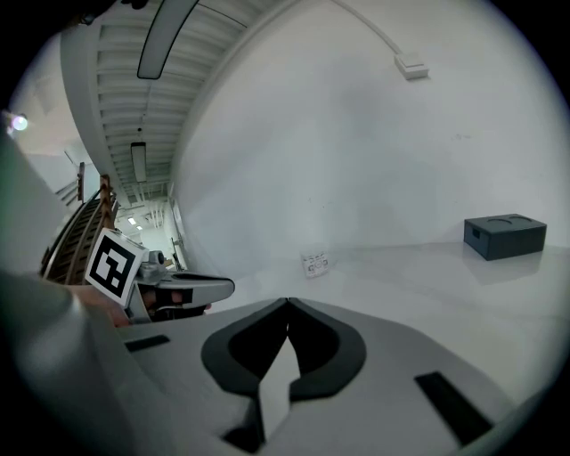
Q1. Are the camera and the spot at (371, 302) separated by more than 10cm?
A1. Yep

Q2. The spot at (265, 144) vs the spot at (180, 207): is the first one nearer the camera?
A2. Yep

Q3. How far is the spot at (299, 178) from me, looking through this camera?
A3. 54.9cm

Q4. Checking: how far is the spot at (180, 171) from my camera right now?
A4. 160.1cm

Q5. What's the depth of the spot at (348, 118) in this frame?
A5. 36.8cm

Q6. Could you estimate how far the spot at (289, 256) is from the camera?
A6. 69.4cm

